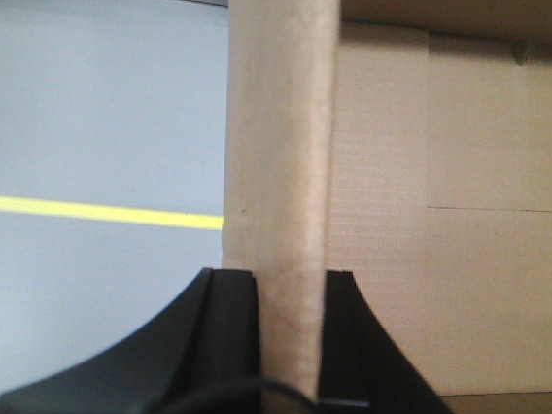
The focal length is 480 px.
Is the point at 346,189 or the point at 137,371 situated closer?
the point at 137,371

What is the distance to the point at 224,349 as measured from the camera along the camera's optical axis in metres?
0.083

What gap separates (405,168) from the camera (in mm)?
336

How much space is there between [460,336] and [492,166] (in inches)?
4.87

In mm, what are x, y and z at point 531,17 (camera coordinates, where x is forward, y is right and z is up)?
(318, 167, 124)

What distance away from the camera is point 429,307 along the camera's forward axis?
13.27 inches

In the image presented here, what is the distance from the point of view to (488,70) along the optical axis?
1.174 ft

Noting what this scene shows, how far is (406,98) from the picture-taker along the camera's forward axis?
1.104ft

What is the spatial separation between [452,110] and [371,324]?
29.7cm

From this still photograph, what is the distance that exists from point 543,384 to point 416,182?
0.170 metres

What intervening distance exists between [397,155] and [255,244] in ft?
0.784

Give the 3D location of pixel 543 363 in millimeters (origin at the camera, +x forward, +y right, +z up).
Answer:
(350, 189, -111)

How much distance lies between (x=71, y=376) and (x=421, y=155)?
1.009ft

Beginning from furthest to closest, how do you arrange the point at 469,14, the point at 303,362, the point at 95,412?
the point at 469,14 → the point at 303,362 → the point at 95,412

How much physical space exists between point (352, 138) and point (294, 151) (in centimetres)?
24.7

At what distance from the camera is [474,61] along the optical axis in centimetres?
35.6

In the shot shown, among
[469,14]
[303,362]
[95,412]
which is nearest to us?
[95,412]

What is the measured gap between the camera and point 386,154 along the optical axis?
0.333 m

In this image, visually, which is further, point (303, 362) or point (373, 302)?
point (373, 302)

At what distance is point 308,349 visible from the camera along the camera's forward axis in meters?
0.082

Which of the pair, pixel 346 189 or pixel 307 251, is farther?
pixel 346 189

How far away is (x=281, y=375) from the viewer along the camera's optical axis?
0.277 ft

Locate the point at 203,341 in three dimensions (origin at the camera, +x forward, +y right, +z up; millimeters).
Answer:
(85, -13, -24)
